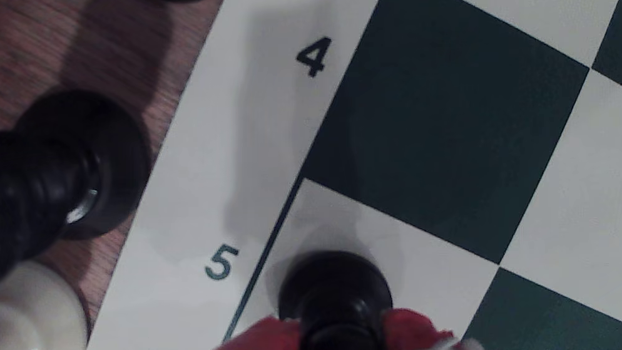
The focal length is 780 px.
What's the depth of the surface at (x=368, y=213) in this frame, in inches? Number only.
4.9
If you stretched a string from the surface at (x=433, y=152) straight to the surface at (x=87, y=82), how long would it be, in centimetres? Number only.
5.7
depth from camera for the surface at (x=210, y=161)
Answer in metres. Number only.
0.123
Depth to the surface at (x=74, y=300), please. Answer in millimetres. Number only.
126
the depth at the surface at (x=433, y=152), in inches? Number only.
4.9
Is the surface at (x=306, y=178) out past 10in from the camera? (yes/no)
no
